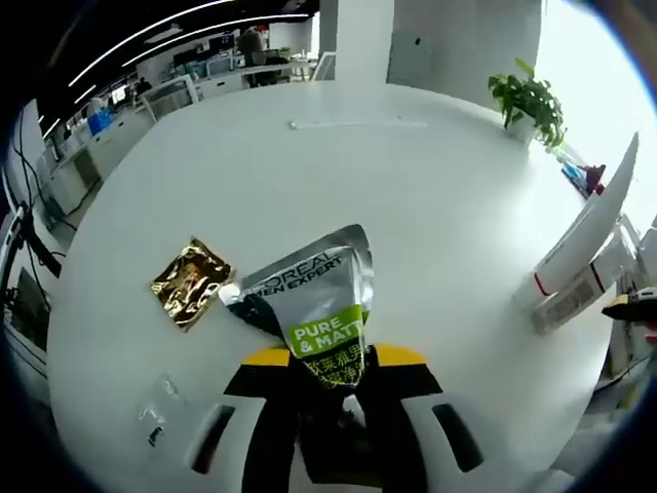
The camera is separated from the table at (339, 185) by 22.5cm.
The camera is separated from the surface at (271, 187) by 22.0cm.
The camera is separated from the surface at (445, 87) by 200.7cm.
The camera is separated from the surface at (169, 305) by 12.8cm.
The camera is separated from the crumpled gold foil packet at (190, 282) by 14.2cm.
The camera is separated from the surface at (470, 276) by 15.9cm.
